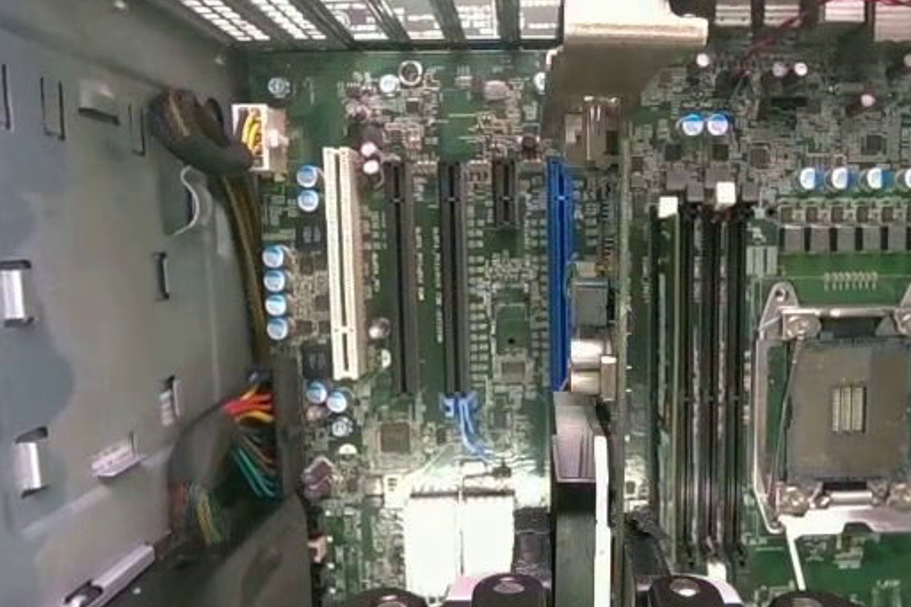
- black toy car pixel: not in the image
